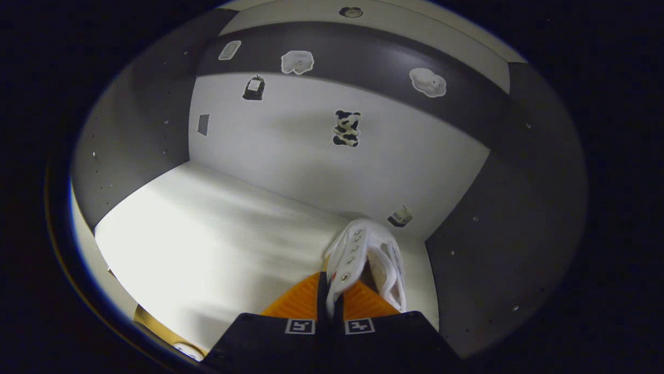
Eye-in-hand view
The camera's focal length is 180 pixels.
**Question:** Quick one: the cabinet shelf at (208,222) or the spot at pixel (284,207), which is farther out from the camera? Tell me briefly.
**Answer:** The spot at pixel (284,207).

